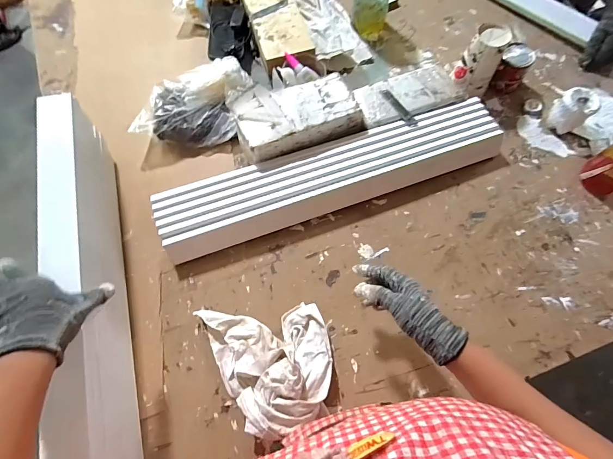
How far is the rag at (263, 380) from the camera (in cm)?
50.1
